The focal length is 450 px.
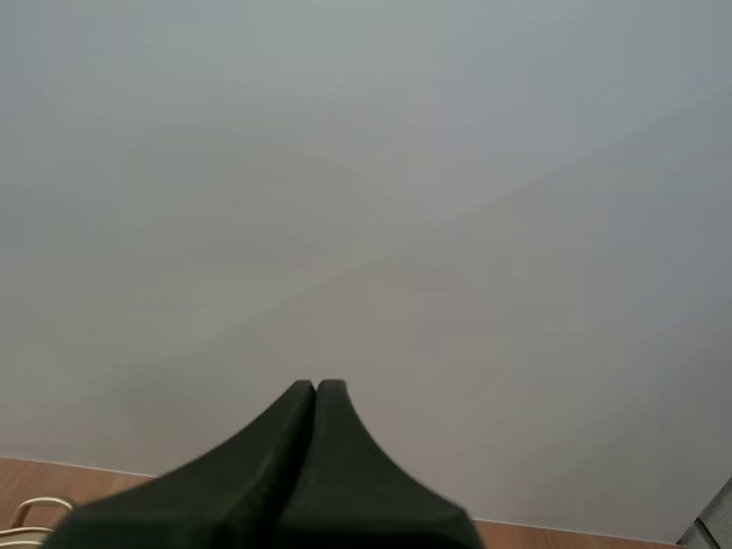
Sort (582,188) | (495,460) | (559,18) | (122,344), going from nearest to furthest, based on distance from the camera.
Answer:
1. (559,18)
2. (582,188)
3. (122,344)
4. (495,460)

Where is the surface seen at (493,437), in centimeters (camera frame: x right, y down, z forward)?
(12.8, 16.3, 45.4)

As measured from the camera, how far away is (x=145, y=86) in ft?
1.004

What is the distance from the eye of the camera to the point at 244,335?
0.406m

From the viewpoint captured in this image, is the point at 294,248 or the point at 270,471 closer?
the point at 270,471

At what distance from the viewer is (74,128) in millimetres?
322

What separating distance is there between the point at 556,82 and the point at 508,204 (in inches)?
3.45

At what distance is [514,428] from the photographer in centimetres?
44.6

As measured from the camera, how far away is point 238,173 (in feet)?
1.093

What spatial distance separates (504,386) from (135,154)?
37.2 cm

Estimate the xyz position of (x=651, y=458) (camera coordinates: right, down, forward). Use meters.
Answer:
(0.295, 0.187, 0.458)

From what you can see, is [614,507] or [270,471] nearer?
[270,471]

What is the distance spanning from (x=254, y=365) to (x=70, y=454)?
274mm

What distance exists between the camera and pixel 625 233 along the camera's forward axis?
0.343 m

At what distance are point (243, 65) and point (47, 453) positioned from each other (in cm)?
49.3

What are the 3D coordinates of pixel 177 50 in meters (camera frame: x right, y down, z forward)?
(-0.128, -0.153, 0.295)

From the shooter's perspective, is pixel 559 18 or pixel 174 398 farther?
pixel 174 398

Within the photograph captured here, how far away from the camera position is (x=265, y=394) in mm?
440

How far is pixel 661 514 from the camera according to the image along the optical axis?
499mm

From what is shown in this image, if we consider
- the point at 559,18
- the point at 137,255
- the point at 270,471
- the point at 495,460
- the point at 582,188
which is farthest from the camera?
the point at 495,460

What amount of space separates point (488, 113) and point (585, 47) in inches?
2.80

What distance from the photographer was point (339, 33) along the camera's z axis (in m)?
0.286

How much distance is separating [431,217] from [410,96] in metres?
0.090
